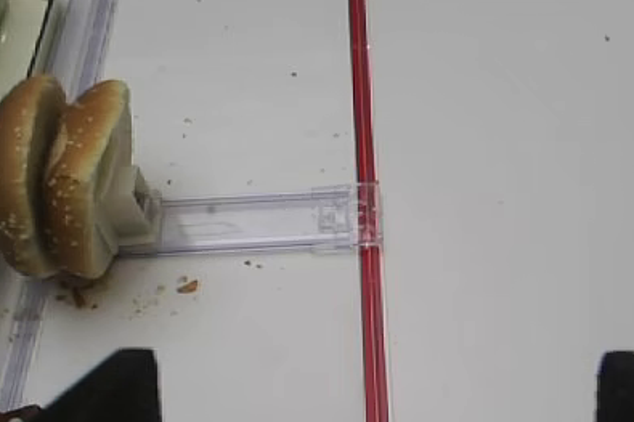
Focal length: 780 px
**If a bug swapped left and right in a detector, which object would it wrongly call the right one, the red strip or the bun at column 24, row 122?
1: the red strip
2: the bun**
2

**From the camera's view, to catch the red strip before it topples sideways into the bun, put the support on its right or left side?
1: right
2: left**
2

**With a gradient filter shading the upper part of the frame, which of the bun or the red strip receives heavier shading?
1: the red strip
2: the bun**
2

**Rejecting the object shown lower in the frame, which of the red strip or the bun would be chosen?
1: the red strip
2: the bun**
2

